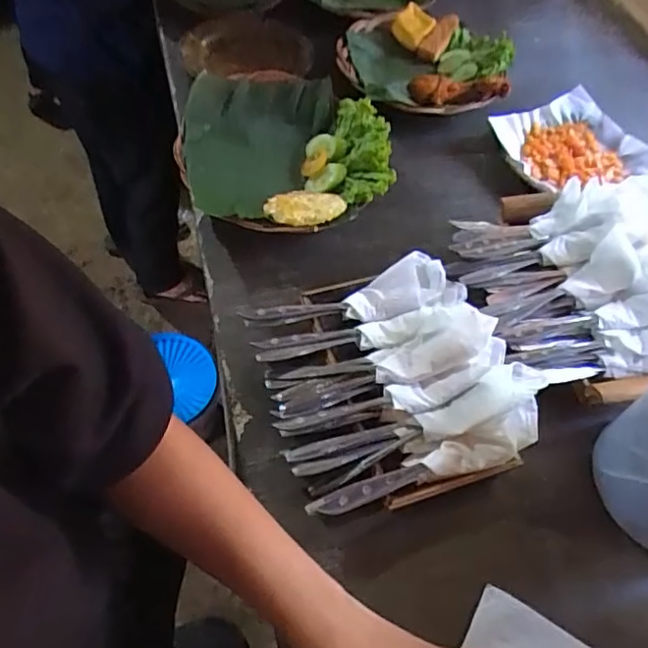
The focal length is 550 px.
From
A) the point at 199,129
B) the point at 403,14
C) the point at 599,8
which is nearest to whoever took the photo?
the point at 199,129

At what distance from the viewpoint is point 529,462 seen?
0.499m

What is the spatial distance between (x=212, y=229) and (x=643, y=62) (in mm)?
792

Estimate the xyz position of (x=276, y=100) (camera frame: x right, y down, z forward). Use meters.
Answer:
(-0.061, -0.287, 0.708)

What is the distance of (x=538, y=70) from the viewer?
0.890 m

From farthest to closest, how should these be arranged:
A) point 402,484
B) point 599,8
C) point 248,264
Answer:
point 599,8 → point 248,264 → point 402,484

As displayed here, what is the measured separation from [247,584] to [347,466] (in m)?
0.127

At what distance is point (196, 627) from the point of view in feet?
4.249

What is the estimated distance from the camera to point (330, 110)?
29.31 inches

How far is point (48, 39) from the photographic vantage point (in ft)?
3.553

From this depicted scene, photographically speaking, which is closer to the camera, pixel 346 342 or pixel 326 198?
pixel 346 342

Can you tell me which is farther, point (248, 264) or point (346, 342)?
point (248, 264)

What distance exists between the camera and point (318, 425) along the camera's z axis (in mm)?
483

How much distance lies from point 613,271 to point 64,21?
1.024 metres

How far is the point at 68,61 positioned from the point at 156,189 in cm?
29.5

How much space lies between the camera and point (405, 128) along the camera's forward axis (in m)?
0.755

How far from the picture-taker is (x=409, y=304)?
1.832 feet

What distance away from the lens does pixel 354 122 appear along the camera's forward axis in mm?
682

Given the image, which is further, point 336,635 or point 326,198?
point 326,198

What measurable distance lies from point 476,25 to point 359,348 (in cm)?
68.6

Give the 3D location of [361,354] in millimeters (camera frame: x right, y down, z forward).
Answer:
(36, 30, 534)

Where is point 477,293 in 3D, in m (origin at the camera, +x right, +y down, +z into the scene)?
(0.153, -0.031, 0.555)

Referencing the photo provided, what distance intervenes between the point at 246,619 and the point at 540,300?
3.559ft
